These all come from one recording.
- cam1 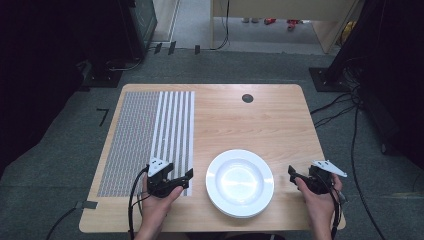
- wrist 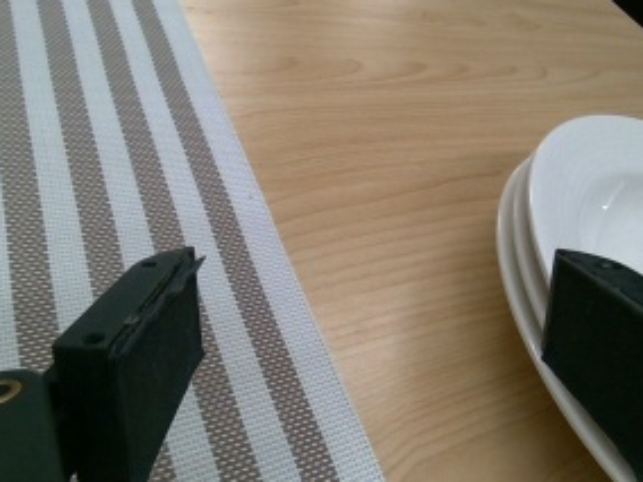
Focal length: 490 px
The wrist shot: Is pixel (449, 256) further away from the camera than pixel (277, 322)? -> Yes.
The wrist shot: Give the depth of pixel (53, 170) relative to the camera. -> It's about 0.188 m away.
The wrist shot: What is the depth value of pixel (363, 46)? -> The camera is 0.312 m from pixel (363, 46).
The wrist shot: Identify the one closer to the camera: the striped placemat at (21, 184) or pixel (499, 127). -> The striped placemat at (21, 184) is in front.
